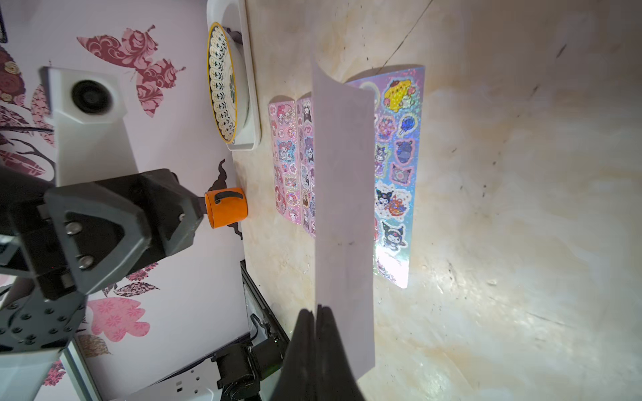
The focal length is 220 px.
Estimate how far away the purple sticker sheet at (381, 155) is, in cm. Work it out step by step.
True size ≈ 17.0 cm
Opposite edges: (375, 272), (386, 74)
Size in pixels = √((386 - 375)² + (272 - 74)²) = 198 px
Distance from the camera = focal length × true size / size in pixels = 220 × 17.0 / 198 = 18.9 cm
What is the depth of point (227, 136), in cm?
49.5
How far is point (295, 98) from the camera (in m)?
0.300
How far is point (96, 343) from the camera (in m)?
0.582
